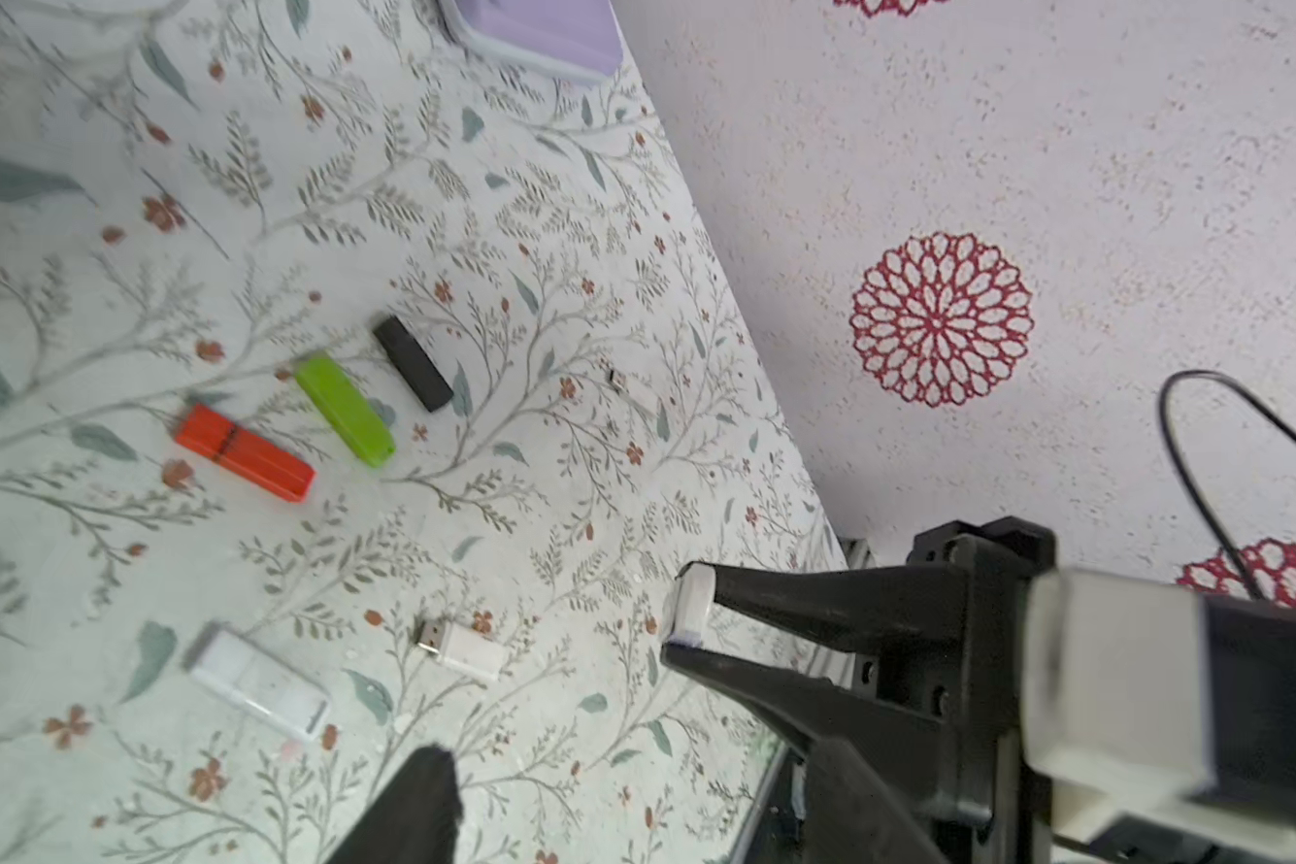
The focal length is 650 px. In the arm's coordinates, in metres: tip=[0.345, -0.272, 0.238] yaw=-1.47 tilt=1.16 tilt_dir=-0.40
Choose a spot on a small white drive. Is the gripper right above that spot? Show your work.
Small white drive: at (236, 670)
Where the gripper would land: (172, 769)
Offset right in the image ~ 0.012 m
Offset up in the image ~ 0.032 m
Image right, in the arm's axes = (cos(yaw), sin(yaw)) = (cos(-1.47), sin(-1.47)) = (0.101, -0.995)
Image up, in the arm's axes = (-sin(yaw), cos(yaw)) = (0.995, 0.101)
Move = offset right * image right + offset up * image up = 0.012 * (0.101, -0.995) + 0.032 * (0.995, 0.101) = (0.033, -0.009) m
Goal = tip + move = (0.345, -0.272) + (0.033, -0.009) = (0.378, -0.281) m
Distance to move = sqrt(0.033**2 + (-0.009)**2) = 0.034 m
Lined up (within 0.02 m)? 0.034 >= 0.02, so no
